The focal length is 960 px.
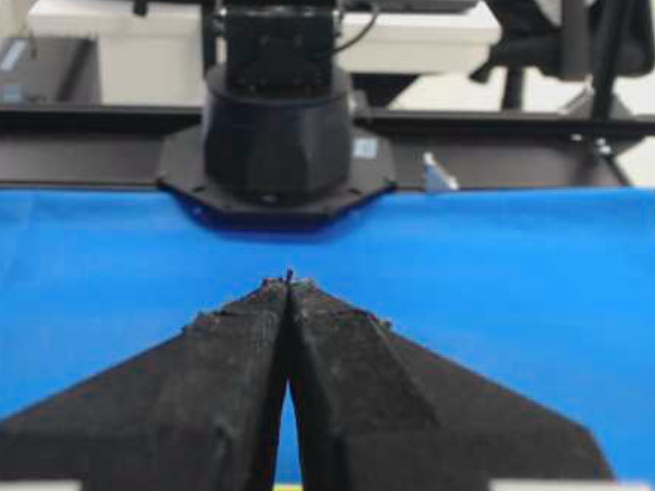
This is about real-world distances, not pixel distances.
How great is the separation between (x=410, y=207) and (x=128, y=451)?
0.771m

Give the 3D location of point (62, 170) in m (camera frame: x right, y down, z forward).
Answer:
(-0.249, -0.071, 0.888)

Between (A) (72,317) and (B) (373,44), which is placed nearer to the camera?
(A) (72,317)

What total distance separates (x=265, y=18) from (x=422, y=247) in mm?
223

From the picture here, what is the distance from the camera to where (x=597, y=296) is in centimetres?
72.3

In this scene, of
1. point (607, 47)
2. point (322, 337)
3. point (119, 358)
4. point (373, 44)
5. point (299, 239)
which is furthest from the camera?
point (373, 44)

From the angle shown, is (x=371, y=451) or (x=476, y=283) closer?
(x=371, y=451)

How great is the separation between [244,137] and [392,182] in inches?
5.73

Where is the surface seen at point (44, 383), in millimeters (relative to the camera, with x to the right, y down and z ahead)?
(-181, 88, 600)

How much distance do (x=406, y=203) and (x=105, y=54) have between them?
0.821 meters

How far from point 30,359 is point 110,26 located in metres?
0.965

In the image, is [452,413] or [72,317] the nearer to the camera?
[452,413]

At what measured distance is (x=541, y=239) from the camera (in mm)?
798

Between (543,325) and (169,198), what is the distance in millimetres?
341

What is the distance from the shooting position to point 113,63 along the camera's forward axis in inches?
59.34

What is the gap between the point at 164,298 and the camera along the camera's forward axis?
69.6 centimetres

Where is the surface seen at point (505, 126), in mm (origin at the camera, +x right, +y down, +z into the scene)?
(184, -123, 1008)

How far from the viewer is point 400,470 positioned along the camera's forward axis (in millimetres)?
75

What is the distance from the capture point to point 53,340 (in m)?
0.642

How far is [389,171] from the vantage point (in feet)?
2.875

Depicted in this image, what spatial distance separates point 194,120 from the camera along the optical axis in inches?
38.95

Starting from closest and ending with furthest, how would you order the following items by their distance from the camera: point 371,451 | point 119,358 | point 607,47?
point 371,451, point 119,358, point 607,47

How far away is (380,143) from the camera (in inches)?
36.70
